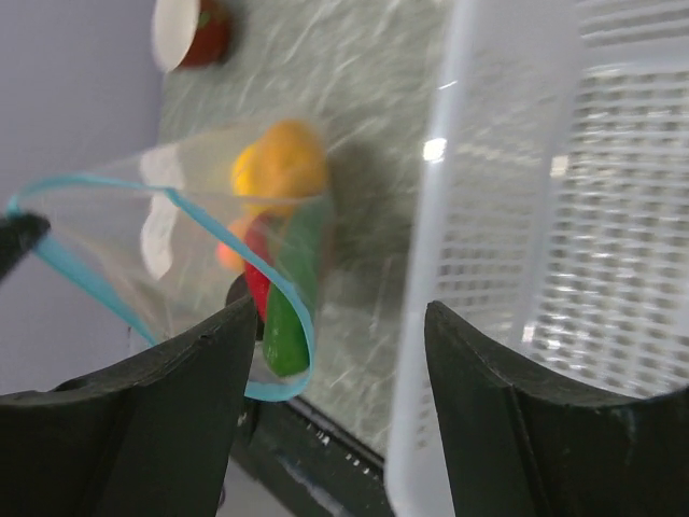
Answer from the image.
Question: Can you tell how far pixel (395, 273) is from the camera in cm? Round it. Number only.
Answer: 39

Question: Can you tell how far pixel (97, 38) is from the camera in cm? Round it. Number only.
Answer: 63

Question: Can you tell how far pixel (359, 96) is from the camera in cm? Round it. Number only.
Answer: 41

